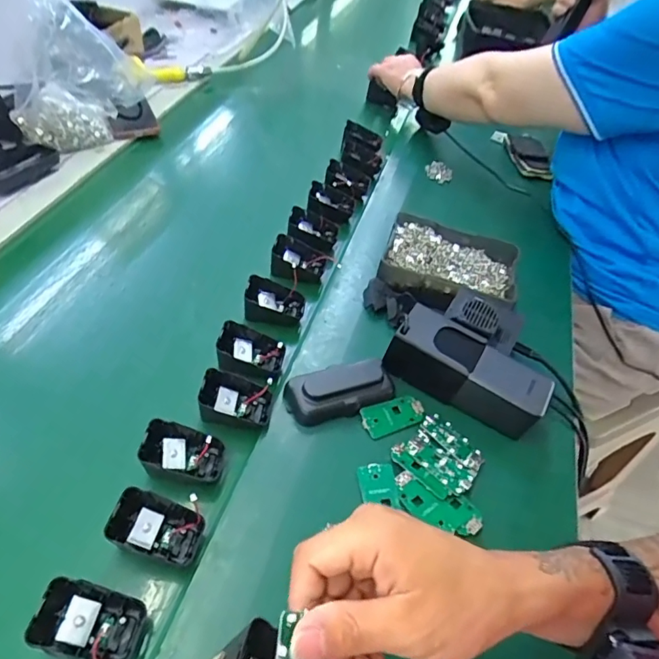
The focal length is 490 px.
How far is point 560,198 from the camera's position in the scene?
30.27 inches

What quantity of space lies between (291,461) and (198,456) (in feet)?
0.274

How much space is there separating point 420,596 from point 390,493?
0.659ft

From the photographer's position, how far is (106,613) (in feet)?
1.087

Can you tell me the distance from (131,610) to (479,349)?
1.249 ft

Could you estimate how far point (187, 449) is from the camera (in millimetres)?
420

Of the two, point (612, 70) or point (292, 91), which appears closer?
point (612, 70)

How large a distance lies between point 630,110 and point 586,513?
2.886 ft

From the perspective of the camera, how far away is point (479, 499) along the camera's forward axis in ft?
1.433

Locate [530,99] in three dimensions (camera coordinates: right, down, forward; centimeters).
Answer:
(28.3, -32.2, 72.8)

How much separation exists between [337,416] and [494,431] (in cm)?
16.1

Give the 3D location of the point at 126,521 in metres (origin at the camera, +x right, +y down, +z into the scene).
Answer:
(-0.155, 0.147, 0.355)

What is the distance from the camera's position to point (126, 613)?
32.9cm

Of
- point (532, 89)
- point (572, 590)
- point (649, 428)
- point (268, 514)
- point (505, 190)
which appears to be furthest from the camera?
point (649, 428)

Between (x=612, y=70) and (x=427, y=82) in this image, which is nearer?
(x=612, y=70)

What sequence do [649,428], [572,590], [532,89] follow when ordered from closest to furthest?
1. [572,590]
2. [532,89]
3. [649,428]

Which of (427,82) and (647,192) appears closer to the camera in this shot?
(647,192)

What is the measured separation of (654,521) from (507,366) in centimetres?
114.9

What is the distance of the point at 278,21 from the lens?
3.621 feet

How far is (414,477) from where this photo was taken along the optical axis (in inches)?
17.16

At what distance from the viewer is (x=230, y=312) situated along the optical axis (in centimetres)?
64.1

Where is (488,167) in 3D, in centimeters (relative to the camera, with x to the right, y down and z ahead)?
(26.5, -26.9, 85.2)

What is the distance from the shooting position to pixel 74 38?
2.298 ft
